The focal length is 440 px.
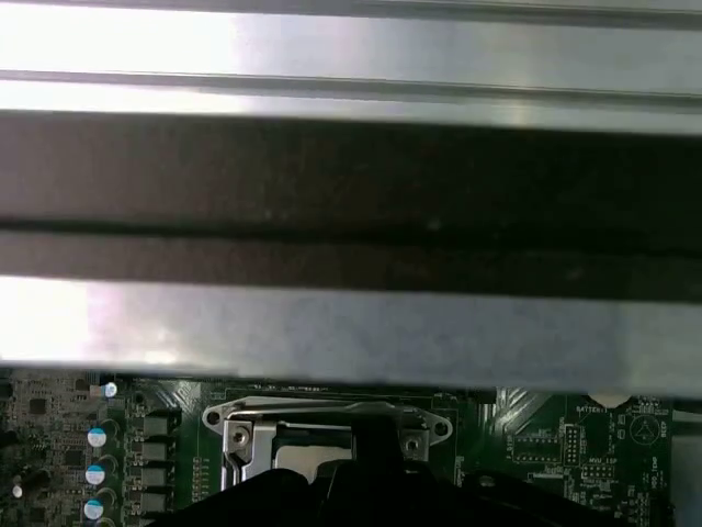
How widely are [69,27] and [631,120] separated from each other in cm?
27.2

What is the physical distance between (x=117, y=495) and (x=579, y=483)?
19.2 cm

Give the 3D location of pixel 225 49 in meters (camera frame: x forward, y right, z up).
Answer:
(0.206, -0.059, 0.104)

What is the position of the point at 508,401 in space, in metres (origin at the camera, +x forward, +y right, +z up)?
(0.179, 0.066, -0.055)

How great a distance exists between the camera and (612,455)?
179 mm

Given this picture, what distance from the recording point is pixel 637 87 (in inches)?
8.08

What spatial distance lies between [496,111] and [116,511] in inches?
9.57

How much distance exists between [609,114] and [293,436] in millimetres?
205

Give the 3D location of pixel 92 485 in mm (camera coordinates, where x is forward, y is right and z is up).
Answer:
(180, -107, -91)

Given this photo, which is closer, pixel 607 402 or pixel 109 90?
pixel 607 402

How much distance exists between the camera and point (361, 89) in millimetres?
207

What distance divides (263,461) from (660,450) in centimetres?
16.3

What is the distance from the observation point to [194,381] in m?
0.180

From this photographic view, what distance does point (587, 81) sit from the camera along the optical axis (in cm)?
20.6

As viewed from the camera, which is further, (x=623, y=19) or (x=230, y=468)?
(x=623, y=19)

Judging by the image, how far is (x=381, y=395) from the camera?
17.9 cm

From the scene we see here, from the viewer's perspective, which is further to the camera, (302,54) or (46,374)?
(302,54)

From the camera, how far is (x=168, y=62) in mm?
206

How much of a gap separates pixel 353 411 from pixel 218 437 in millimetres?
57

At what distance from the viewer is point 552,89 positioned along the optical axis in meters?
0.204

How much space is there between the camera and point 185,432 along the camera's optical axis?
0.180 m
